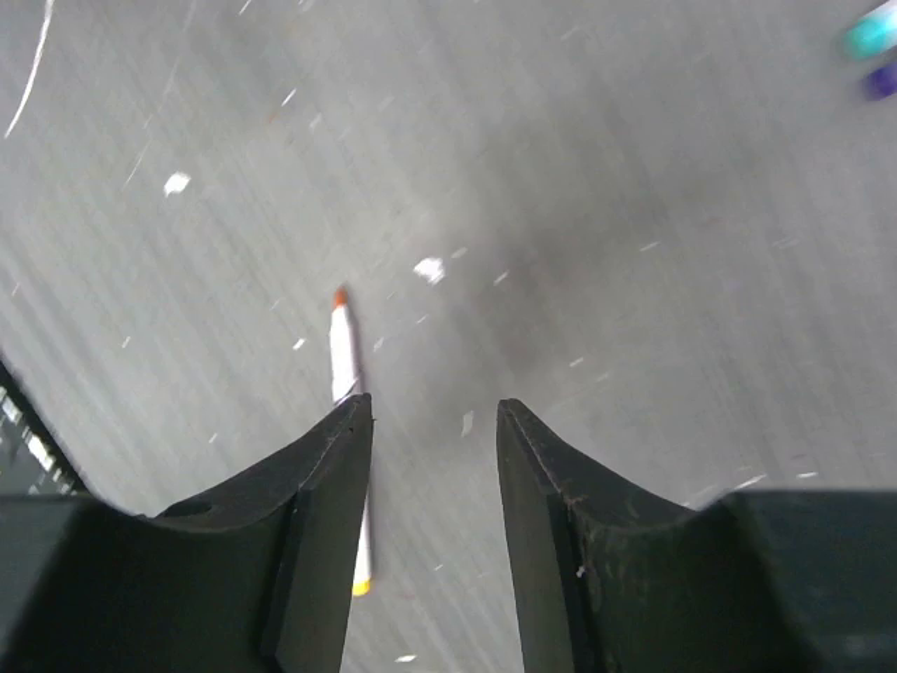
Measured along the approach axis, the fingertips are short of the teal cap by 0.109 meters.
The teal cap is positioned to the gripper's right.
